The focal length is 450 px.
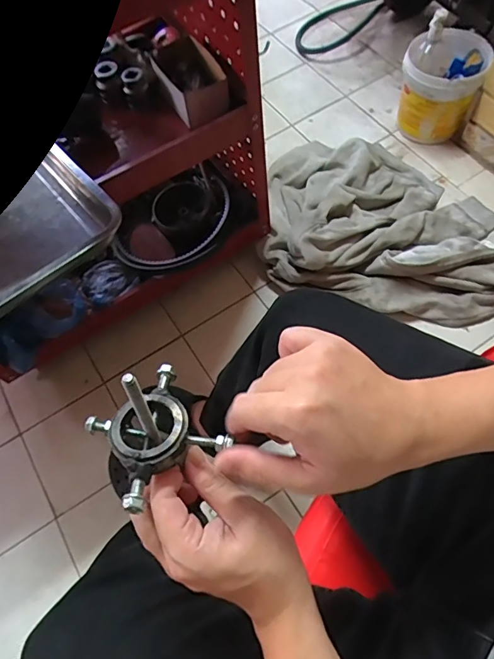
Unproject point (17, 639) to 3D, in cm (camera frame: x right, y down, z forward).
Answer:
(-39.1, 52.9, 77.4)

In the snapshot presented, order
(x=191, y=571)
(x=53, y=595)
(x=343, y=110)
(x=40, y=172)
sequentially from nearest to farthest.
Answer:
(x=191, y=571) → (x=40, y=172) → (x=53, y=595) → (x=343, y=110)

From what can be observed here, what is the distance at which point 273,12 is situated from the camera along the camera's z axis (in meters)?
1.266

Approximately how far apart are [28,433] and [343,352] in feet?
2.803

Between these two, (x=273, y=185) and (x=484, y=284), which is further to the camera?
(x=273, y=185)

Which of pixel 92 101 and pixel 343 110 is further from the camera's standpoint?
pixel 343 110

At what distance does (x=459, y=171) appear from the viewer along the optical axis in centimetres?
113.6

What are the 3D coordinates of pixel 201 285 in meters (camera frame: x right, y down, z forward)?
(-0.103, -0.100, 1.035)

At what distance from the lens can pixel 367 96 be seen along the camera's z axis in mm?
1221

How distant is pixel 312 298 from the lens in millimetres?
470

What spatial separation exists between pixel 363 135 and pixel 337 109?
0.345 feet

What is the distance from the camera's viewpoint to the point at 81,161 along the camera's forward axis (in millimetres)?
795

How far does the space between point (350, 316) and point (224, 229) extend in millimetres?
636

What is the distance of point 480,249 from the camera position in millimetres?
957

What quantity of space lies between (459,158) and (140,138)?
81.0 centimetres

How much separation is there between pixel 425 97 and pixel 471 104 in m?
0.133

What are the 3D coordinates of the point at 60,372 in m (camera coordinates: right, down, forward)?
(-0.408, 0.093, 0.989)

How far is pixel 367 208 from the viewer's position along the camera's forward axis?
41.05 inches

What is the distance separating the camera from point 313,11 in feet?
4.288

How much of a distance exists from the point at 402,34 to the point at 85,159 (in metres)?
0.980

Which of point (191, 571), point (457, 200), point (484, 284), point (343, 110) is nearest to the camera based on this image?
point (191, 571)

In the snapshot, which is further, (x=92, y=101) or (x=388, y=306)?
(x=388, y=306)

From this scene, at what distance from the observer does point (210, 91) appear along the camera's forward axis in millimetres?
737
